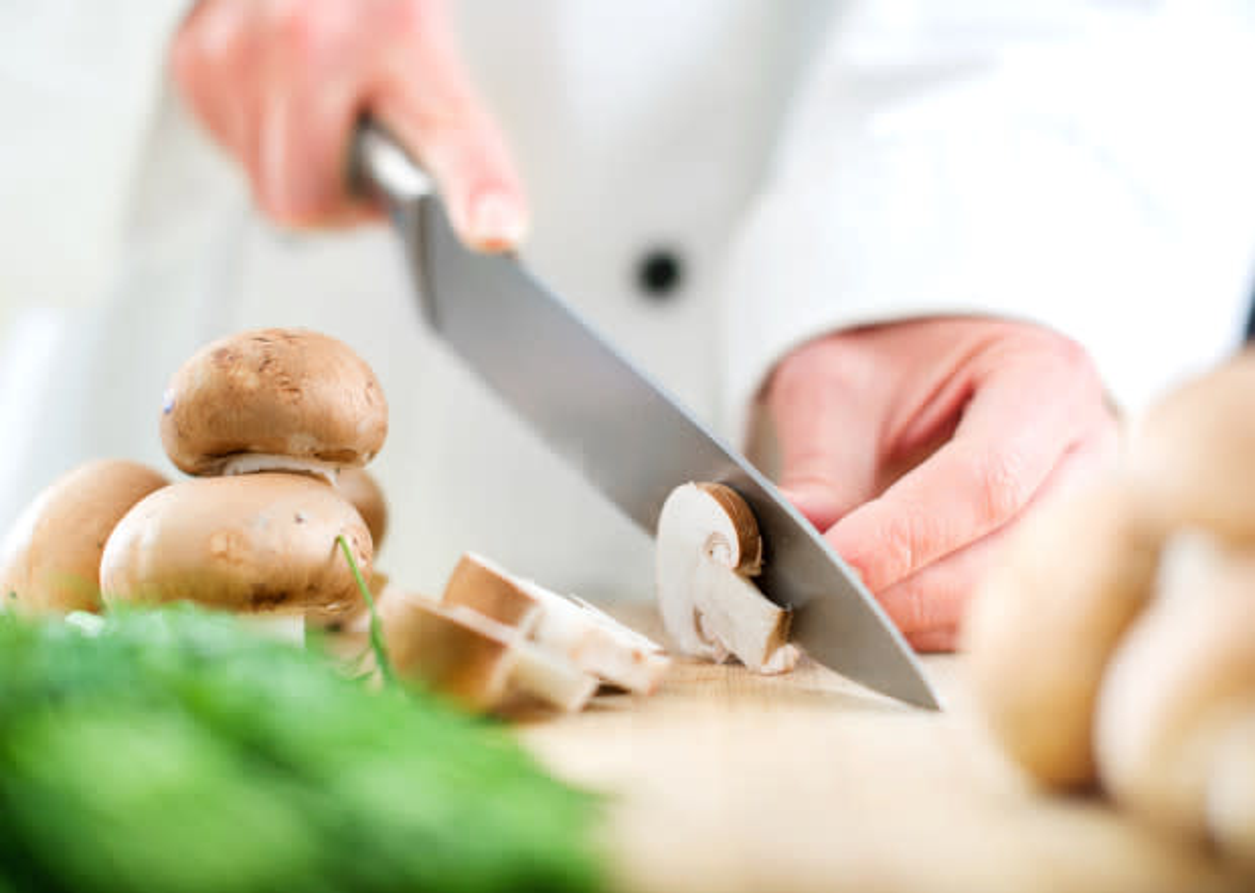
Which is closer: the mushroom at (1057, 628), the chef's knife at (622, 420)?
The mushroom
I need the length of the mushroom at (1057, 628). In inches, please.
Approximately 2 in
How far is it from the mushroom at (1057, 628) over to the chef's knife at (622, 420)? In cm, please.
Approximately 18 cm
